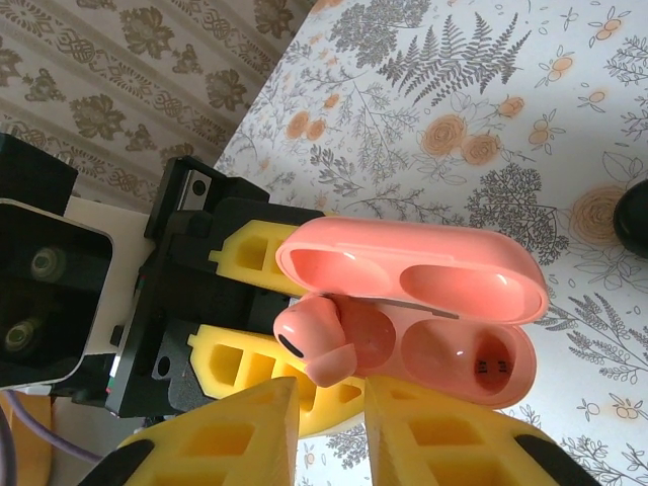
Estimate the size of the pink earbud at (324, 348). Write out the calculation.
Physical size ~ 2.1 cm
Opposite edges: (294, 304), (344, 377)
Apparent size = sqrt((344 - 294)**2 + (377 - 304)**2) = 88 px
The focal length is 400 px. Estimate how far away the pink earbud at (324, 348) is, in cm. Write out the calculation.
Depth = focal length * physical size / apparent size = 400 * 2.1 / 88 = 9.5 cm
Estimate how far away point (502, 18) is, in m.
0.344
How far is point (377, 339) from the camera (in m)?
0.106
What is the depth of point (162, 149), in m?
0.641
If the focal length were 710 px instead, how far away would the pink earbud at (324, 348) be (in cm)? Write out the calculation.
Depth = focal length * physical size / apparent size = 710 * 2.1 / 88 = 16.9 cm
